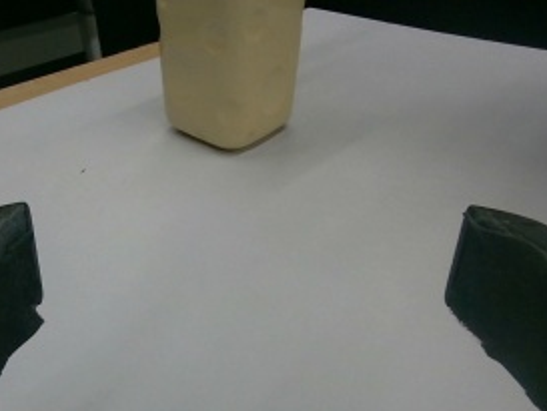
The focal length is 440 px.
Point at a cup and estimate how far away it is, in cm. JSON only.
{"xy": [231, 69], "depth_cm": 28.1}
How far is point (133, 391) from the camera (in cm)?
18.0
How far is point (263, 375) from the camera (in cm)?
18.6
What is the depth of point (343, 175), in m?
0.304
